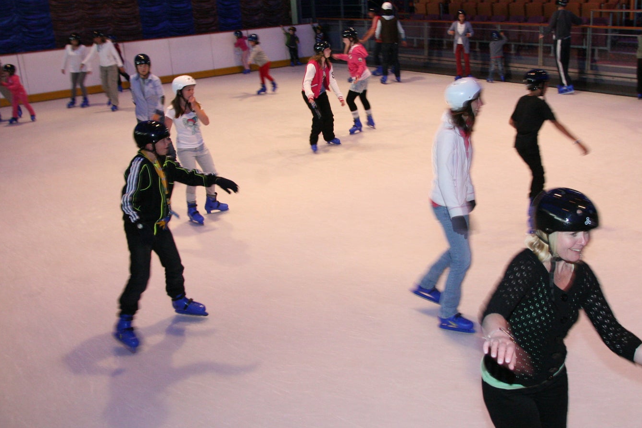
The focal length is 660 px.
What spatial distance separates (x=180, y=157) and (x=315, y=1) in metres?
14.2

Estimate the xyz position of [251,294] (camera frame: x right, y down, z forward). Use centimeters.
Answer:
(-47, 55, 463)

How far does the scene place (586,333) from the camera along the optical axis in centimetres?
373

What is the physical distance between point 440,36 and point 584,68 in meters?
3.89

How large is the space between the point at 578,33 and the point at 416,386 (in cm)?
1004

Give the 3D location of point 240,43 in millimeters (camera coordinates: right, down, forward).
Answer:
(-1926, -4139, 16194)

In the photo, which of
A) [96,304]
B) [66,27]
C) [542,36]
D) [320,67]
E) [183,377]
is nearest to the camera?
[183,377]

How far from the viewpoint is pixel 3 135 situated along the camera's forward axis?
10.9m

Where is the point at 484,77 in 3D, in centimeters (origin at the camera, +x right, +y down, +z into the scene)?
(344, -286, 1355)

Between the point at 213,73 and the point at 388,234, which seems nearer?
the point at 388,234

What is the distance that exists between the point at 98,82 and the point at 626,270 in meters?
13.5

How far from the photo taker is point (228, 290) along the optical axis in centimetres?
473

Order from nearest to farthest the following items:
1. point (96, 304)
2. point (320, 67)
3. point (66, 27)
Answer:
point (96, 304) → point (320, 67) → point (66, 27)

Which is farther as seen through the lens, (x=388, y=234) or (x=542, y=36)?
(x=542, y=36)

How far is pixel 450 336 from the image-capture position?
382 cm

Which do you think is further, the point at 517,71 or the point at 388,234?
the point at 517,71

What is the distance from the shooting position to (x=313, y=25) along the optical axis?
17589mm

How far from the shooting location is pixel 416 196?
20.5 feet

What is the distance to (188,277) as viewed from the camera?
501 centimetres

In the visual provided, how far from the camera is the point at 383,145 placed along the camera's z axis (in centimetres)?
826

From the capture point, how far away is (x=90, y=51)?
502 inches

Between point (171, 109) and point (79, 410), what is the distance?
10.6ft

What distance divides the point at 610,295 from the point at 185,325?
2708 mm
